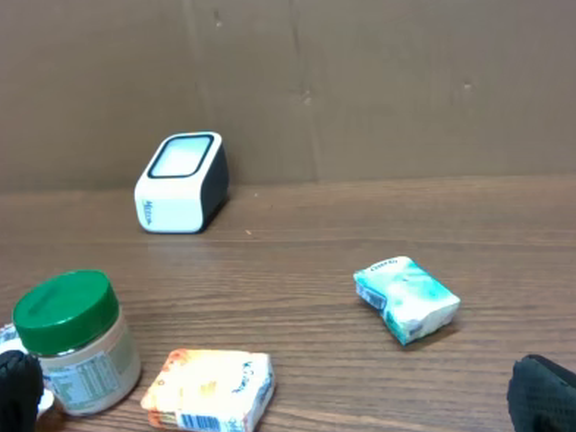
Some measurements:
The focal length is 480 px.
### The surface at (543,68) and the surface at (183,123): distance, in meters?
0.462 meters.

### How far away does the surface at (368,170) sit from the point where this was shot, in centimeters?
63.4 centimeters.

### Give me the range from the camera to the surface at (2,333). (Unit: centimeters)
37.6 centimeters.

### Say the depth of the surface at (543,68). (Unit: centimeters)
52.1 centimeters.

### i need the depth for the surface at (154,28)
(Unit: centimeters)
62.5 centimeters.

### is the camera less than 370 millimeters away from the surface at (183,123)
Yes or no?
No.

